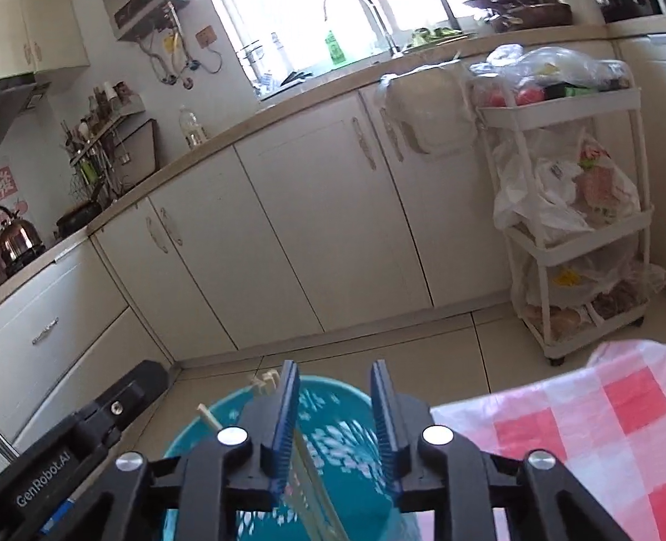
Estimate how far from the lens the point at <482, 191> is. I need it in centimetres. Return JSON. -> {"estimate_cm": 79.9}
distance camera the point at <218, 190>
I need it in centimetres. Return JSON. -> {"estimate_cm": 94.1}
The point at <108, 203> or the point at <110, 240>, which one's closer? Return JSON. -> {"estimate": "point at <110, 240>"}
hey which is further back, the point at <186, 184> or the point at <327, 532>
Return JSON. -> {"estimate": "point at <186, 184>"}
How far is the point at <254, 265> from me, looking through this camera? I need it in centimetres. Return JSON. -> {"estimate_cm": 104.7}
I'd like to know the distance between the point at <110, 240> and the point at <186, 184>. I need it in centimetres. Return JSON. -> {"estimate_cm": 45.0}
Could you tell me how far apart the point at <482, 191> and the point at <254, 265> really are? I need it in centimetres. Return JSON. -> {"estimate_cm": 69.7}
